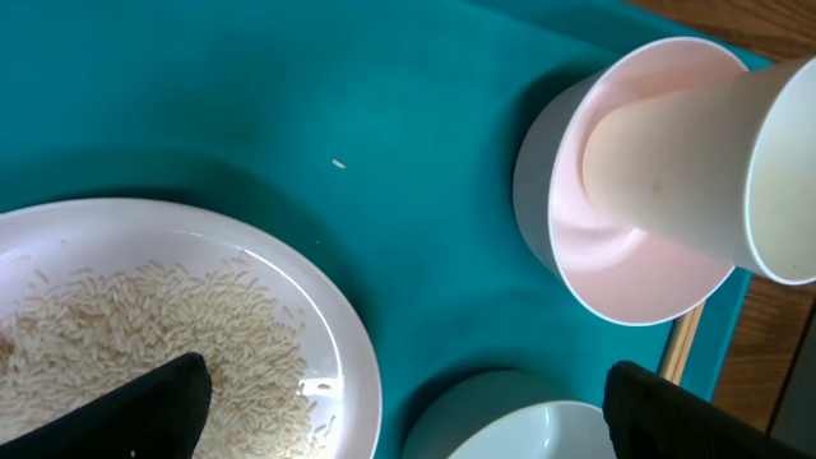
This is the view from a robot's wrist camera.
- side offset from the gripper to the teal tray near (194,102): 8 cm left
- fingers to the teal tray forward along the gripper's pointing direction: 9 cm
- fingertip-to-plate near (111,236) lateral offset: 11 cm left
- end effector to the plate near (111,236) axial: 6 cm
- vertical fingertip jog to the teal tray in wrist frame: 5 cm up
